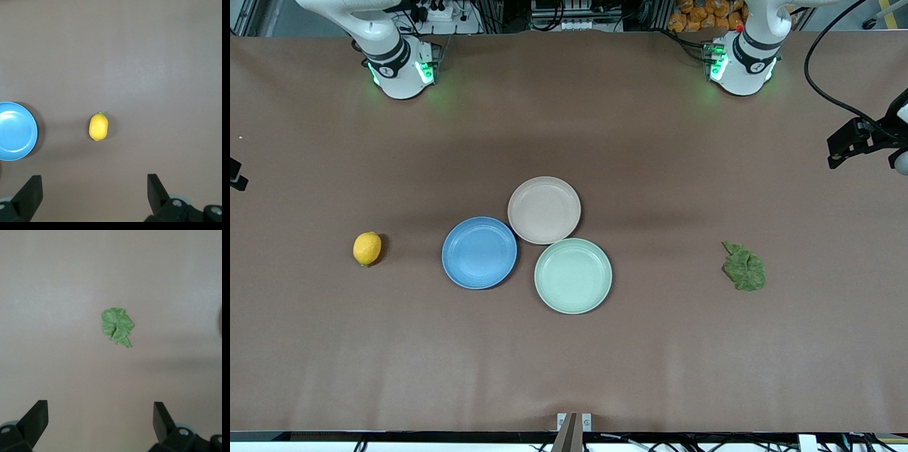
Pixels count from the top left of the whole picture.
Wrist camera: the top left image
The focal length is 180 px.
What's the distance to the lemon at x=99, y=126 from the camera position? Round it. Tell me briefly.
55 centimetres.

